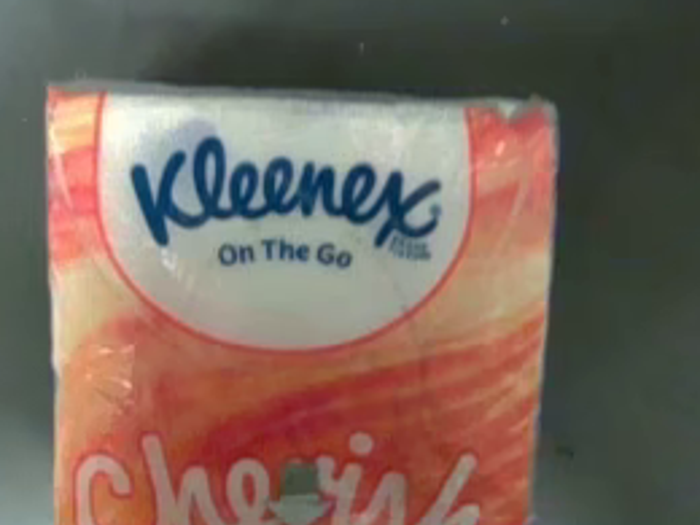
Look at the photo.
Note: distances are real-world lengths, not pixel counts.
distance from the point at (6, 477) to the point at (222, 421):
0.045 m
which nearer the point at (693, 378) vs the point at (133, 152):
the point at (133, 152)
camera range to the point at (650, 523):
0.124 m
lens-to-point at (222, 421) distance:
0.086 m
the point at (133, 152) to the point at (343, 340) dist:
0.028 m
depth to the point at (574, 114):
0.118 m
